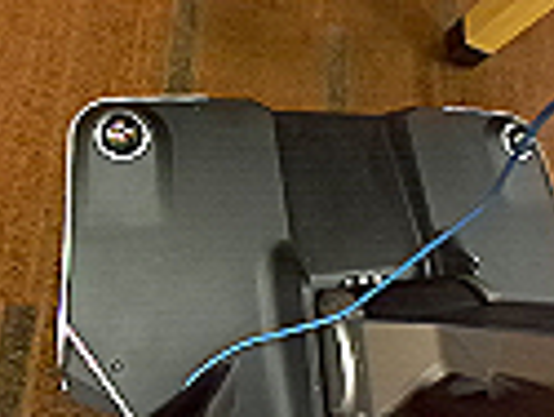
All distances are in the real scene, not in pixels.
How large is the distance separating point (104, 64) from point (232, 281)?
511 millimetres

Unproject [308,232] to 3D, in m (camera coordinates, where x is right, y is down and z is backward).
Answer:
(0.037, 0.029, -0.476)

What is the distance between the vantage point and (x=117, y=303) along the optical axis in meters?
0.394

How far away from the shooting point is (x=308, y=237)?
47.4 centimetres

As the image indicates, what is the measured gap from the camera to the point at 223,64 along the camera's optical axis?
0.762 meters

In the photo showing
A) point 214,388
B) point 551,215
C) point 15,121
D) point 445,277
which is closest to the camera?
point 214,388

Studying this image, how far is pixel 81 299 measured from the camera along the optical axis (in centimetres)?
38.9

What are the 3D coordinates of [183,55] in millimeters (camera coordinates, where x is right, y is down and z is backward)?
(-170, -281, -744)

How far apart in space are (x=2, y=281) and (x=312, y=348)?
1.715 feet

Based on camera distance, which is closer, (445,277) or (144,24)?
(445,277)

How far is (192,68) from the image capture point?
2.451 ft

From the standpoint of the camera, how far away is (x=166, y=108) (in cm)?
43.9

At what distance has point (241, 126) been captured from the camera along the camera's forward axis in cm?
45.4

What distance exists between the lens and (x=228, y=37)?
782mm

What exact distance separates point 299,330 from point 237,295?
2.92 inches

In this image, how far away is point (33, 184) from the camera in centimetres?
67.1

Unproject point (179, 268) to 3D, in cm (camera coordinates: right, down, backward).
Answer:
(-9.8, 6.1, -41.1)

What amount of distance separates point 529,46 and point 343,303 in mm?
970

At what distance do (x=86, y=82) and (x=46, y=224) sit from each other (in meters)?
0.250

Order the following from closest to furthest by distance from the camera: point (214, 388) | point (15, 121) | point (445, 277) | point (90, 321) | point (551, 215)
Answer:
point (214, 388)
point (90, 321)
point (445, 277)
point (551, 215)
point (15, 121)

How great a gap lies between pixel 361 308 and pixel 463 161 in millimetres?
275

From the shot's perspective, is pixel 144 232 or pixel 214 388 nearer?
pixel 214 388
